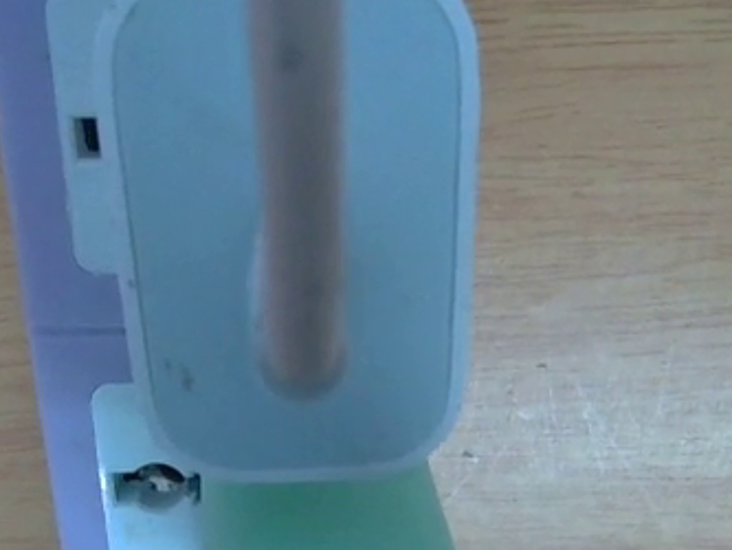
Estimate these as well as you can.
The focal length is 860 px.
measured depth of point (572, 302) = 15.0 centimetres.
foreground pick, point (561, 350) vs point (7, 106) = Point (7, 106).
estimated 3D distance, point (253, 379) to point (159, 546) = 6.6 centimetres.
point (245, 93) distance from viewpoint = 6.3 centimetres.
